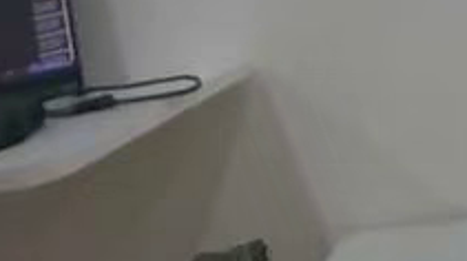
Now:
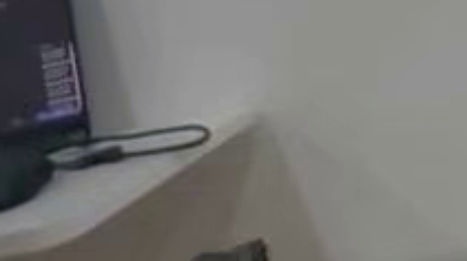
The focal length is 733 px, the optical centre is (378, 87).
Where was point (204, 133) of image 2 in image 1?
[196, 83]
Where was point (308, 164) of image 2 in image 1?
[300, 119]
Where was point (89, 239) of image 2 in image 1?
[81, 192]
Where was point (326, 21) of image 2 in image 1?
out of view
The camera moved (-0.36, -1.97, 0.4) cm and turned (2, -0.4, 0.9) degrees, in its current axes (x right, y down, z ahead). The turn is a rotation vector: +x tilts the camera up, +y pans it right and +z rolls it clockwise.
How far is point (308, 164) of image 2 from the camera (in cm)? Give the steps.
In image 1: (300, 119)
Lens distortion: small
Corrected for the turn = (300, 119) rotated by (-2, 0.4, -0.9) degrees = (306, 146)
Parallax in y = 146 - 164 = -18 px
Pixels from centre = 146 - 87 = 59 px
Depth = (focal length × move down - pixels from centre × move ahead) / parallax = (733 × (-1.97) - 59 × 0.4) / (-18) = (-1444.01 - 23.6) / (-18) = -1467.61 / (-18) = 81.5 cm
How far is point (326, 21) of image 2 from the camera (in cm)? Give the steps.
In image 1: out of view, so can't triangulate
Depth ≈ 77.2 cm
